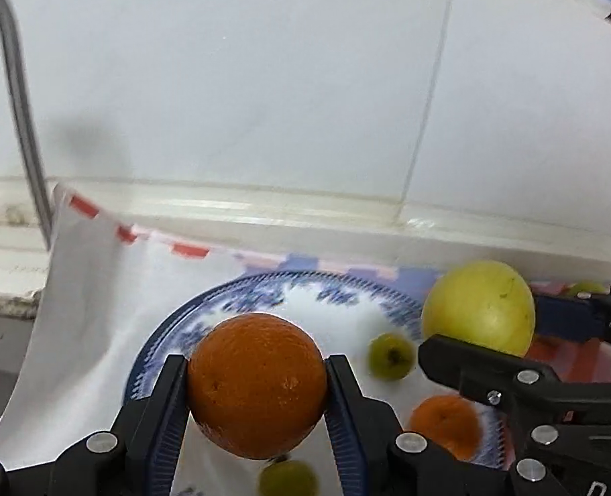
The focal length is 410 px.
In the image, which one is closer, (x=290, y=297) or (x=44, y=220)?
(x=44, y=220)

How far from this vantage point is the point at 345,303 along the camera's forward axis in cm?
28.6

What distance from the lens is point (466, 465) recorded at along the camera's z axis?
0.08 meters

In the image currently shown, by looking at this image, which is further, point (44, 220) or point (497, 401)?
point (44, 220)

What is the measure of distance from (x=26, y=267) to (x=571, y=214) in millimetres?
470

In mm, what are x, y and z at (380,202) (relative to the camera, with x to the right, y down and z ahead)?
(57, -34, 305)

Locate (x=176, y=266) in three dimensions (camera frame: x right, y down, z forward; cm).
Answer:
(-8.8, 1.2, 27.1)

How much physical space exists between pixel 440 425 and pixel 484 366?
78mm

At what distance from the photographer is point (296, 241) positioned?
0.30 meters

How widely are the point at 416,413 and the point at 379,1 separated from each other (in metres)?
0.24

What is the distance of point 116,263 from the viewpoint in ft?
0.80

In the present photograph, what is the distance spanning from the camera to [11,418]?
159 millimetres

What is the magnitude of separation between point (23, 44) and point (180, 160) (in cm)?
14.4

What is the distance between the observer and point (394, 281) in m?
0.31

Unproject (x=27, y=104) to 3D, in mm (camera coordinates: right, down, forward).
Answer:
(-125, -68, 149)

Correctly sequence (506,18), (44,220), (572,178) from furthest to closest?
(572,178) > (506,18) > (44,220)

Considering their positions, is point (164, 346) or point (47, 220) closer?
point (47, 220)

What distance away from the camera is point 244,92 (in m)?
0.25

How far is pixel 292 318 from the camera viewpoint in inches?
10.68

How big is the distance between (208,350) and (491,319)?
0.330ft

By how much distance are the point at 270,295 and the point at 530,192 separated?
22.7cm

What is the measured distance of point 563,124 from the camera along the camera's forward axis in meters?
0.27

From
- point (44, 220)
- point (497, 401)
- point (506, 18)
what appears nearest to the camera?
point (497, 401)
